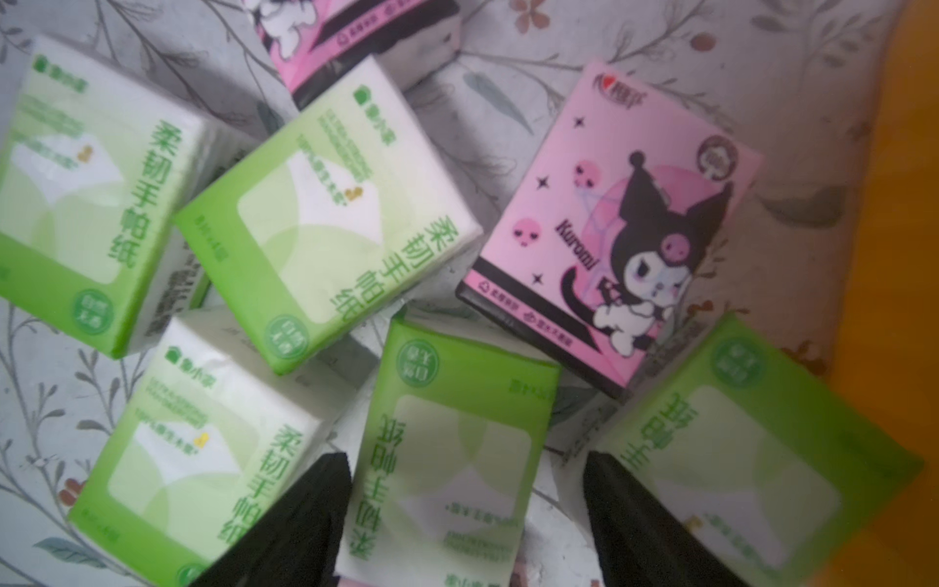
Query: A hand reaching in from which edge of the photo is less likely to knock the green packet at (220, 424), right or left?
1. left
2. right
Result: 2
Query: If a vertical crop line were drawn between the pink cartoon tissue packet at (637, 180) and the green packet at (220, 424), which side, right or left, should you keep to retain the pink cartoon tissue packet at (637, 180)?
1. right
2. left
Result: 1
